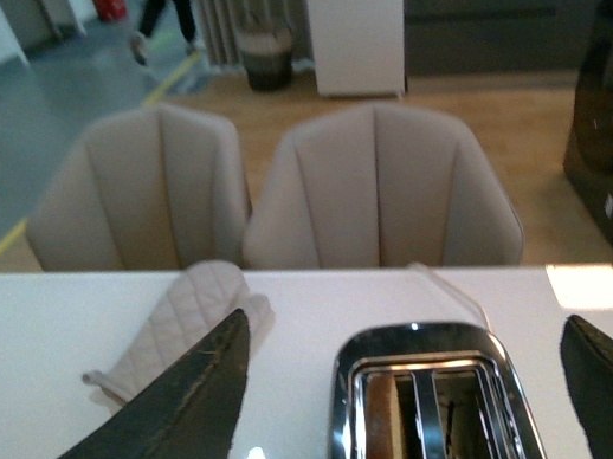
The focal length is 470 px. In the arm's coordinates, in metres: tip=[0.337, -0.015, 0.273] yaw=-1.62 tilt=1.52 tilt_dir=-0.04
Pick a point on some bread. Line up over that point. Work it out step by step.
Bread: pixel (381, 437)
Going straight down, the gripper lands: below the picture
Gap right in the picture ≈ -0.014 m
Gap up in the picture ≈ 0.131 m
Picture right, in the arm's axes = (cos(yaw), sin(yaw)) = (cos(-1.62), sin(-1.62)) = (-0.049, -0.999)
Picture up, in the arm's axes = (-sin(yaw), cos(yaw)) = (0.999, -0.049)
Move = gap right × picture right + gap up × picture up = -0.014 × (-0.049, -0.999) + 0.131 × (0.999, -0.049) = (0.132, 0.008) m
New position = tip + move = (0.337, -0.015) + (0.132, 0.008) = (0.469, -0.007) m
Distance to move = √(0.132² + 0.008²) = 0.132 m
Lined up before moving (within 0.02 m)? 0.132 ≥ 0.02, so no
